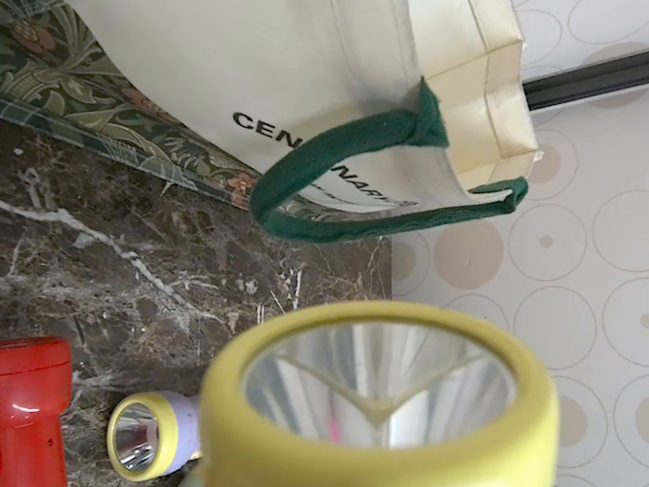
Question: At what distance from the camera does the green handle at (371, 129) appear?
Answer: The green handle at (371, 129) sits about 8.2 inches away.

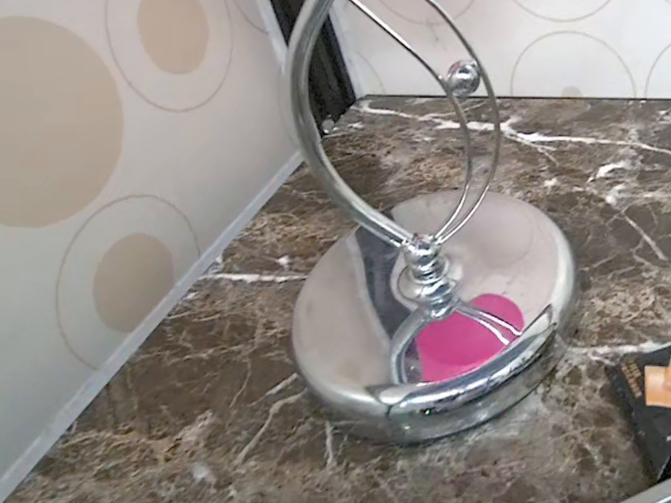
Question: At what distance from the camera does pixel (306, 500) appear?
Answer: Pixel (306, 500) sits about 12.1 inches away.

